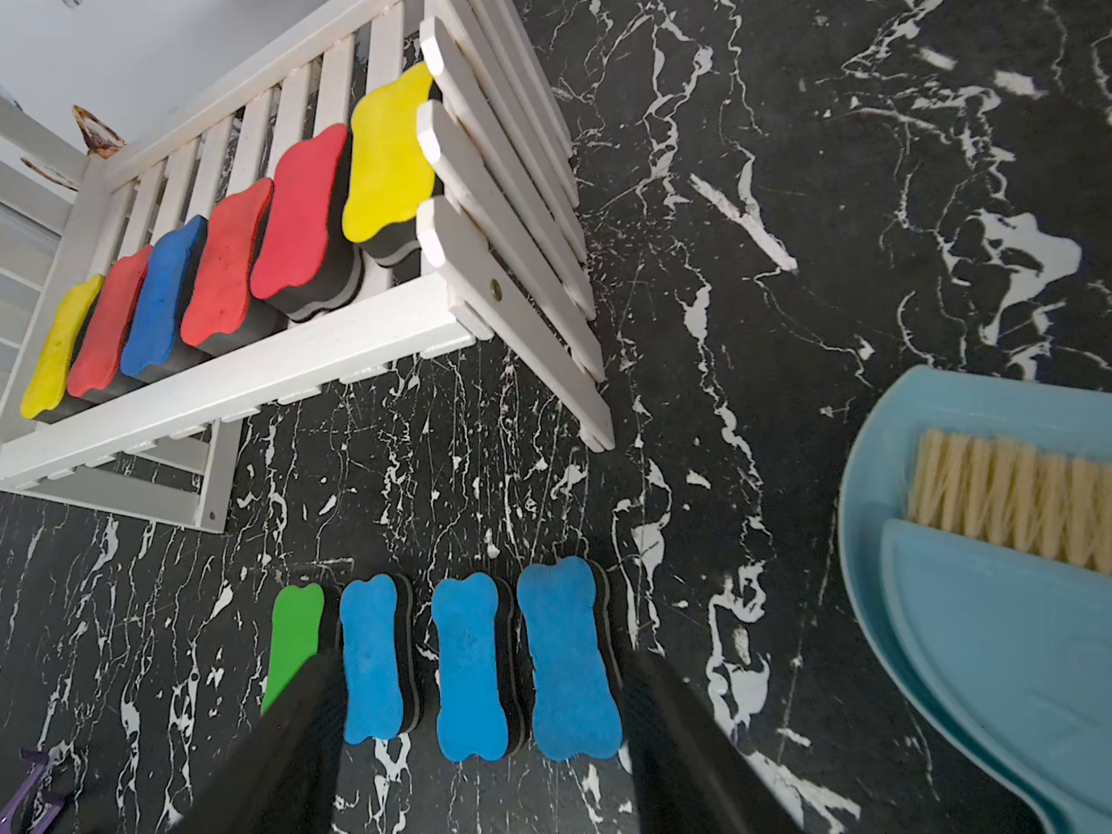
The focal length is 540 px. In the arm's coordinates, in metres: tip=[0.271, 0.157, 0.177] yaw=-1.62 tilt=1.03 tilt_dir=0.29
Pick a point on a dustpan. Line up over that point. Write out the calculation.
Dustpan: pixel (1107, 688)
Where the gripper would land: (682, 676)
Gap right in the image ≈ 0.123 m
Gap up in the image ≈ -0.002 m
Image right, in the arm's axes = (cos(yaw), sin(yaw)) = (cos(-1.62), sin(-1.62)) = (-0.049, -0.999)
Image up, in the arm's axes = (-sin(yaw), cos(yaw)) = (0.999, -0.049)
Move = gap right × image right + gap up × image up = 0.123 × (-0.049, -0.999) + (-0.002) × (0.999, -0.049) = (-0.008, -0.123) m
Target = tip + move = (0.271, 0.157) + (-0.008, -0.123) = (0.263, 0.034) m
Length of the move = √((-0.008)² + (-0.123)²) = 0.123 m
Already lined up (within 0.02 m)? 0.123 ≥ 0.02, so no
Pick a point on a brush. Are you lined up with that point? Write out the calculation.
Brush: pixel (1101, 527)
Where the gripper would land: (682, 676)
Gap right in the image ≈ 0.138 m
Gap up in the image ≈ 0.041 m
Image right, in the arm's axes = (cos(yaw), sin(yaw)) = (cos(-1.62), sin(-1.62)) = (-0.049, -0.999)
Image up, in the arm's axes = (-sin(yaw), cos(yaw)) = (0.999, -0.049)
Move = gap right × image right + gap up × image up = 0.138 × (-0.049, -0.999) + 0.041 × (0.999, -0.049) = (0.034, -0.140) m
Target = tip + move = (0.271, 0.157) + (0.034, -0.140) = (0.305, 0.017) m
Length of the move = √(0.034² + (-0.140)²) = 0.144 m
Lined up (within 0.02 m)? 0.144 ≥ 0.02, so no
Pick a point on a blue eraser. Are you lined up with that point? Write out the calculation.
Blue eraser: pixel (576, 721)
Where the gripper would land: (682, 676)
Gap right in the image ≈ -0.041 m
Gap up in the image ≈ -0.016 m
Image right, in the arm's axes = (cos(yaw), sin(yaw)) = (cos(-1.62), sin(-1.62)) = (-0.049, -0.999)
Image up, in the arm's axes = (-sin(yaw), cos(yaw)) = (0.999, -0.049)
Move = gap right × image right + gap up × image up = -0.041 × (-0.049, -0.999) + (-0.016) × (0.999, -0.049) = (-0.014, 0.042) m
Target = tip + move = (0.271, 0.157) + (-0.014, 0.042) = (0.257, 0.199) m
Length of the move = √((-0.014)² + 0.042²) = 0.044 m
Lined up (within 0.02 m)? 0.044 ≥ 0.02, so no
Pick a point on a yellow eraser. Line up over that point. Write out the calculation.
Yellow eraser: pixel (44, 393)
Where the gripper would land: (682, 676)
Gap right in the image ≈ -0.249 m
Gap up in the image ≈ 0.110 m
Image right, in the arm's axes = (cos(yaw), sin(yaw)) = (cos(-1.62), sin(-1.62)) = (-0.049, -0.999)
Image up, in the arm's axes = (-sin(yaw), cos(yaw)) = (0.999, -0.049)
Move = gap right × image right + gap up × image up = -0.249 × (-0.049, -0.999) + 0.110 × (0.999, -0.049) = (0.122, 0.243) m
Target = tip + move = (0.271, 0.157) + (0.122, 0.243) = (0.393, 0.400) m
Length of the move = √(0.122² + 0.243²) = 0.272 m
Already lined up (within 0.02 m)? 0.272 ≥ 0.02, so no
